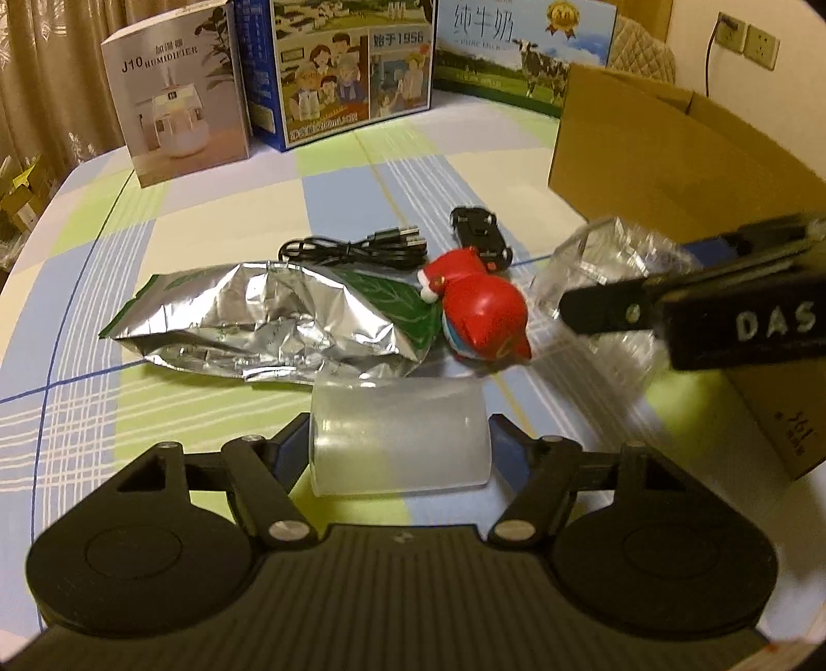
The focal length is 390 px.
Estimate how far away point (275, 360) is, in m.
0.18
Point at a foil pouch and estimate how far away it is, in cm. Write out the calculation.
Position in the image: (259, 320)
Edge pixels: (268, 379), (273, 261)
Span in pixels = √((273 - 268)² + (379 - 261)²) = 118 px
Actual span ≈ 6.0 cm
Distance = focal length × actual span / span in pixels = 390 × 6.0 / 118 = 19.8 cm
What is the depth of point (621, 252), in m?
0.15
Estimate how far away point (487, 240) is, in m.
0.24
